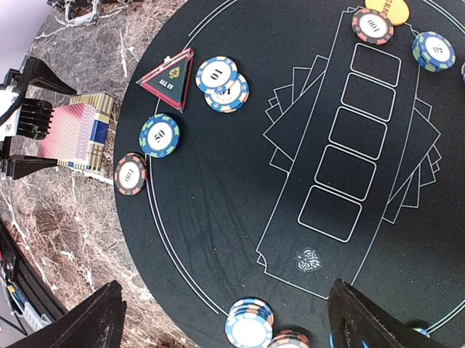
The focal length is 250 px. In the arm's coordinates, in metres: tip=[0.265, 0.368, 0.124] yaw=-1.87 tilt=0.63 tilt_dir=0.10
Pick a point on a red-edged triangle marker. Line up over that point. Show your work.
Red-edged triangle marker: pixel (167, 81)
Going straight down, the gripper lands at: (263, 253)
Gap right in the picture ≈ -0.090 m
Gap up in the picture ≈ 0.163 m
Picture right, in the arm's axes = (cos(yaw), sin(yaw)) = (cos(-1.87), sin(-1.87)) = (-0.295, -0.956)
Picture up, in the arm's axes = (-sin(yaw), cos(yaw)) = (0.956, -0.295)
Move = gap right · picture right + gap up · picture up = -0.090 · (-0.295, -0.956) + 0.163 · (0.956, -0.295) = (0.182, 0.038) m
Goal = tip + move = (0.265, 0.368) + (0.182, 0.038) = (0.447, 0.406) m
Length of the move = √(0.182² + 0.038²) = 0.186 m
Lined up to begin with (within 0.02 m)? 0.186 ≥ 0.02, so no
